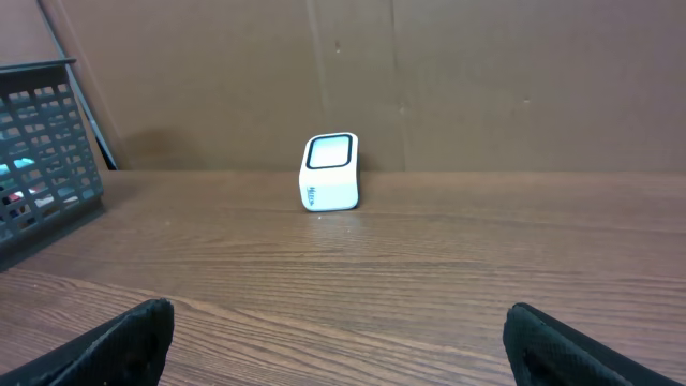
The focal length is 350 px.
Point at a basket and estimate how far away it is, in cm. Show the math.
Location: (50, 182)
Edges: (51, 61), (51, 224)
Span in pixels = 224 - 61 = 163 px
True span ≈ 26.7 cm
Distance from the camera = focal length * true span / span in pixels = 350 * 26.7 / 163 = 57.3 cm
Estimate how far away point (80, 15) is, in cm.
77.6
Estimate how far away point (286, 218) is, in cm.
54.8
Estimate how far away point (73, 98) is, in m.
0.60
